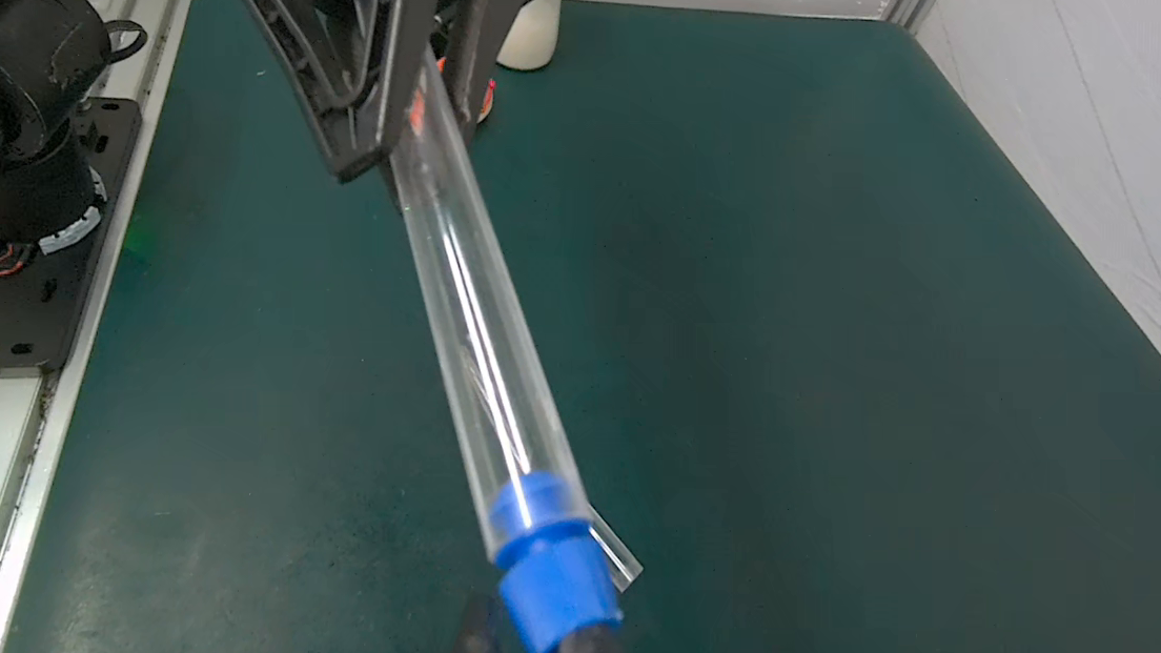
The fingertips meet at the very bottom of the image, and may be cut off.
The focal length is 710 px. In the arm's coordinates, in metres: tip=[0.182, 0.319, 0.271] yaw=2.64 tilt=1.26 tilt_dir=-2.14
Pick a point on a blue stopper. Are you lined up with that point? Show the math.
Blue stopper: at (550, 590)
Spot straight below the gripper: (523, 636)
Gap right in the image ≈ 0.000 m
Gap up in the image ≈ 0.001 m
Image right, in the arm's axes = (cos(yaw), sin(yaw)) = (cos(2.64), sin(2.64)) = (-0.877, 0.481)
Image up, in the arm's axes = (-sin(yaw), cos(yaw)) = (-0.481, -0.877)
Move = gap right * image right + gap up * image up = 0.000 * (-0.877, 0.481) + 0.001 * (-0.481, -0.877) = (0.000, -0.001) m
Goal = tip + move = (0.182, 0.319) + (0.000, -0.001) = (0.182, 0.318) m
Length of the move = sqrt(0.000^2 + (-0.001)^2) = 0.001 m
Lined up (within 0.02 m)? 0.001 < 0.02, so yes
